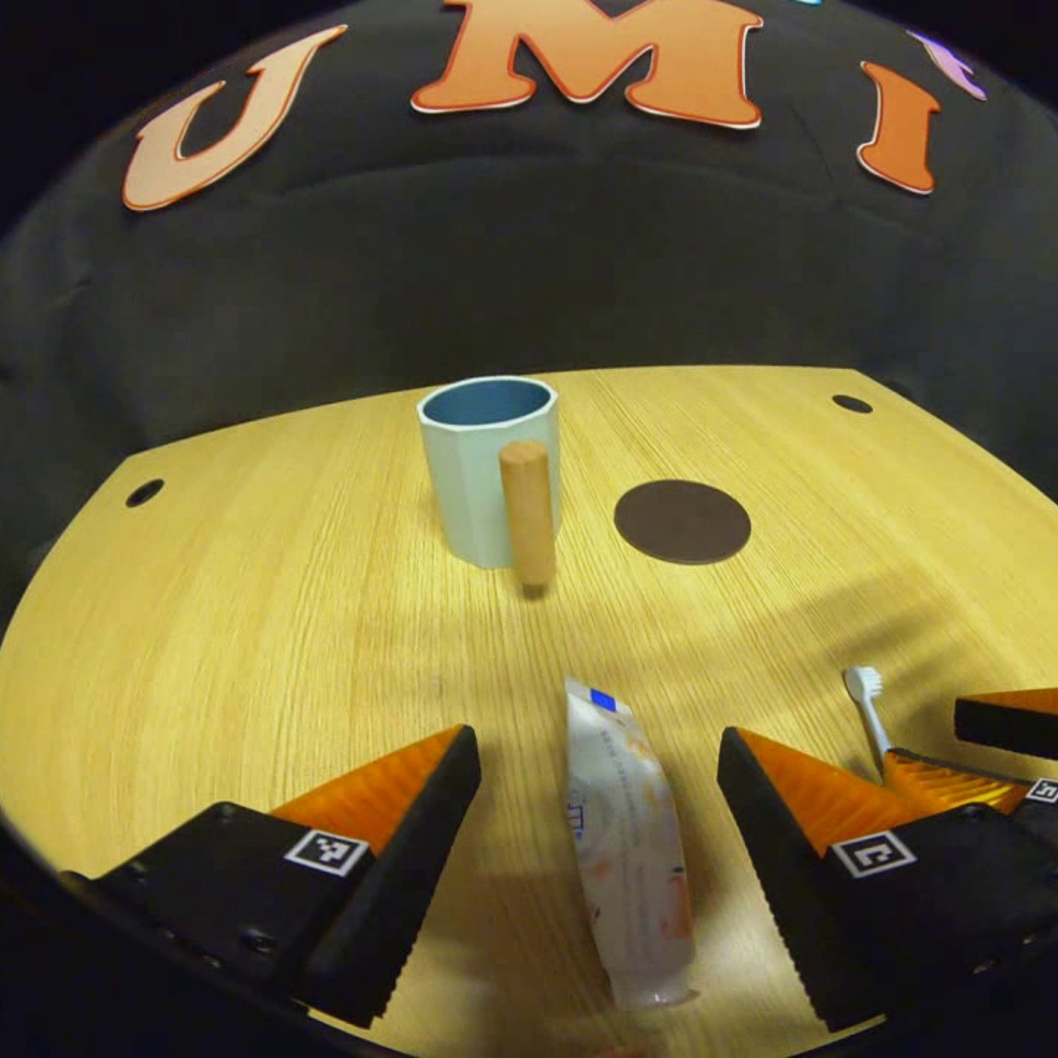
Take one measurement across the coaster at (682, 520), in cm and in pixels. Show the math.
True span ≈ 9.4 cm
Edges: (614, 508), (750, 535)
Span in pixels = sqrt((750 - 614)^2 + (535 - 508)^2) = 139 px
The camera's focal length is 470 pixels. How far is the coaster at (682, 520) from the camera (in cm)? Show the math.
Depth = focal length * true span / span in pixels = 470 * 9.4 / 139 = 31.8 cm
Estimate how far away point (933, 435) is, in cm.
44.3
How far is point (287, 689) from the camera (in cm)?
20.4
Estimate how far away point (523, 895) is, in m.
0.13
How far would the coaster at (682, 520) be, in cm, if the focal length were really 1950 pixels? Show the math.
Depth = focal length * true span / span in pixels = 1950 * 9.4 / 139 = 131.9 cm
